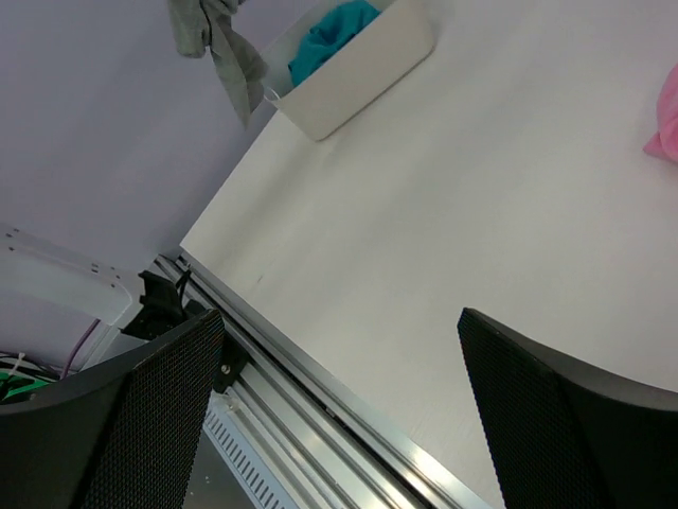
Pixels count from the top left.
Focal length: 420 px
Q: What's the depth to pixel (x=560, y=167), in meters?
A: ~0.467 meters.
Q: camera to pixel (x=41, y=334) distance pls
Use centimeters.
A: ~76.9 centimeters.
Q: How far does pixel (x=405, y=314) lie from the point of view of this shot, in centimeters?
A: ~49.0 centimeters.
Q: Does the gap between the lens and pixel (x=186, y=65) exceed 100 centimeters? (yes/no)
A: No.
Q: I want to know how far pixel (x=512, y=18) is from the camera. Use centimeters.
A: ~62.6 centimeters.
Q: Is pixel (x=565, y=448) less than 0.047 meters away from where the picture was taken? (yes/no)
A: No.
